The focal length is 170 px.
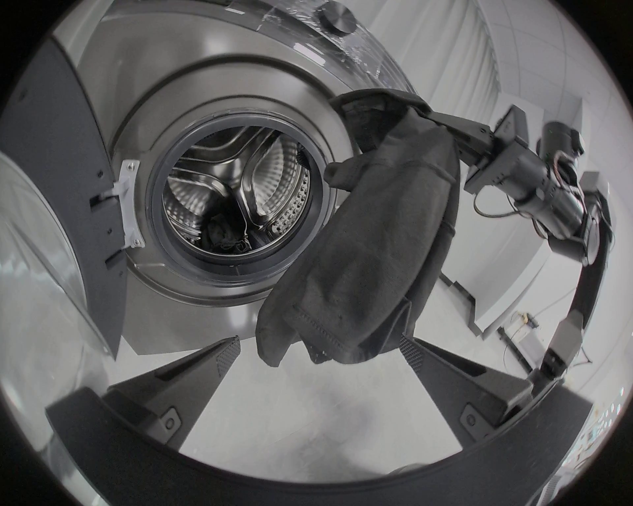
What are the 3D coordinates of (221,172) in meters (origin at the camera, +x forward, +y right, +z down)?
(0.437, -0.278, -0.235)

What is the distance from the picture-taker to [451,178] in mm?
108

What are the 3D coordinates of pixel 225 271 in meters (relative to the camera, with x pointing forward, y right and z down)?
(0.344, -0.196, 0.041)

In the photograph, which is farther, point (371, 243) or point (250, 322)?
point (250, 322)

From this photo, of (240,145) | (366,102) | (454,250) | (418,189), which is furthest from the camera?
(454,250)

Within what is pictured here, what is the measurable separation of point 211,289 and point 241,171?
35.5 cm

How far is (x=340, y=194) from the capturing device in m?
0.358

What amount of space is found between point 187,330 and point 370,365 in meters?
0.698

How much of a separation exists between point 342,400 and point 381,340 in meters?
0.555

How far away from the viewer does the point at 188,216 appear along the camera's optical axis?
0.465 metres

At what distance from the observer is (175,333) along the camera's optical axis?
0.333 meters

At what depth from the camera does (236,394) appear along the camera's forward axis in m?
0.378

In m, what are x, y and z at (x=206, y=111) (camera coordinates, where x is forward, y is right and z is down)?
(0.148, -0.133, -0.172)

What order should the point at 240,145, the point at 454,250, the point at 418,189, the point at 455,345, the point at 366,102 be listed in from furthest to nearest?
the point at 454,250
the point at 455,345
the point at 240,145
the point at 366,102
the point at 418,189

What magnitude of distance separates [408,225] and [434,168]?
4.9 cm

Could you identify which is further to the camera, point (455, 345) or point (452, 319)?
point (452, 319)

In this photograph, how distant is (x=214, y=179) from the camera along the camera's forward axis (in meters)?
0.440

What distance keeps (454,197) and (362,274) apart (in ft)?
0.350

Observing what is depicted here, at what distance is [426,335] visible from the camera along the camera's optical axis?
0.946 m

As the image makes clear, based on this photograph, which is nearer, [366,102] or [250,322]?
[366,102]

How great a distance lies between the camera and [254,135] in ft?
1.384

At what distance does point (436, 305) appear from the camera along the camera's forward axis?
1.354 metres

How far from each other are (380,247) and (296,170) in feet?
1.894
